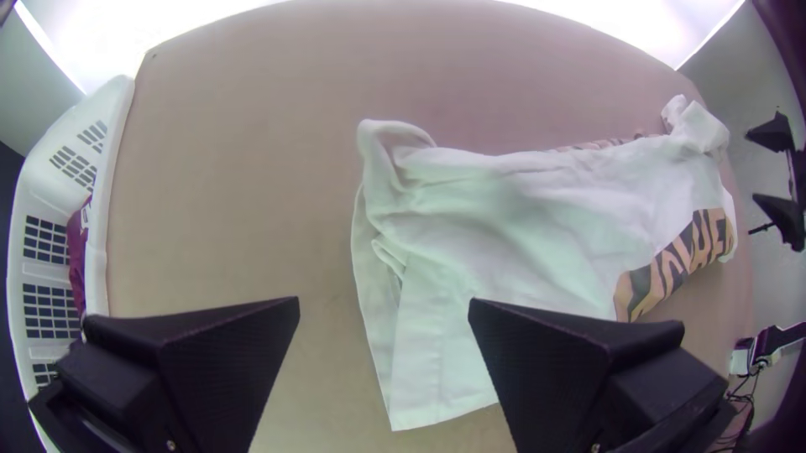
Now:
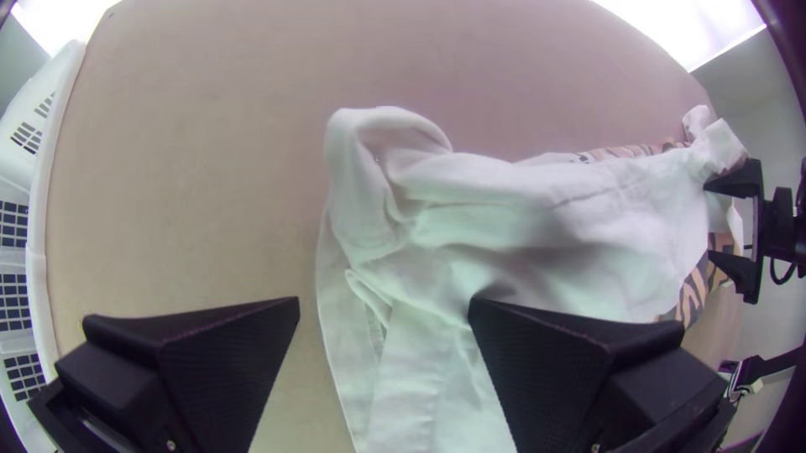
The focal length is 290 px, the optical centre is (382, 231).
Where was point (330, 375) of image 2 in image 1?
[363, 325]
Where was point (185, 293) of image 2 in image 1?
[248, 269]
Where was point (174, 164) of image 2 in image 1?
[238, 176]
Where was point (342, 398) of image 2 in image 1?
[371, 342]
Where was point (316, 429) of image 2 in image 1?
[351, 376]
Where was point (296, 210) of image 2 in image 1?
[336, 204]
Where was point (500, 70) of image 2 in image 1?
[479, 96]
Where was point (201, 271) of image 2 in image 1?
[263, 251]
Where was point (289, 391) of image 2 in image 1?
[330, 341]
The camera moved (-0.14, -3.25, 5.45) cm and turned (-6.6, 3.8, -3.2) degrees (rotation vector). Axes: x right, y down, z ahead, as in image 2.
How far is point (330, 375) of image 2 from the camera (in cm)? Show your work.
Same point in image 1: (363, 325)
Lens distortion: too large to triangulate
Depth by eye ≈ 12.9 cm
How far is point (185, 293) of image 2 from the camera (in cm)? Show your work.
Same point in image 1: (248, 269)
Lens distortion: too large to triangulate
Depth by eye ≈ 12.3 cm
